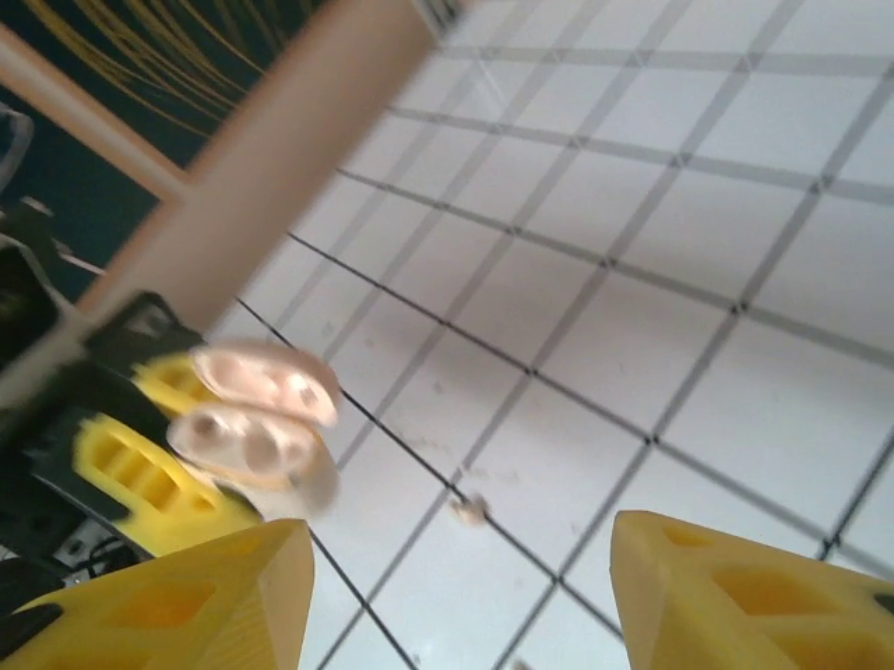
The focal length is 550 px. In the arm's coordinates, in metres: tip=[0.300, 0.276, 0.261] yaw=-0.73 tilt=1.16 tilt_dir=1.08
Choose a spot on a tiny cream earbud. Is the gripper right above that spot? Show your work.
Tiny cream earbud: pixel (471, 510)
Where the gripper would land: below the picture
Gap right in the picture ~ -0.121 m
Gap up in the picture ~ 0.101 m
Picture right, in the arm's axes = (cos(yaw), sin(yaw)) = (cos(-0.73), sin(-0.73)) = (0.745, -0.667)
Picture up, in the arm's axes = (-sin(yaw), cos(yaw)) = (0.667, 0.745)
Move = gap right * picture right + gap up * picture up = -0.121 * (0.745, -0.667) + 0.101 * (0.667, 0.745) = (-0.023, 0.156) m
Target = tip + move = (0.300, 0.276) + (-0.023, 0.156) = (0.277, 0.432) m
Distance to move = sqrt((-0.023)**2 + 0.156**2) = 0.158 m
Lined up (within 0.02 m)? 0.158 >= 0.02, so no
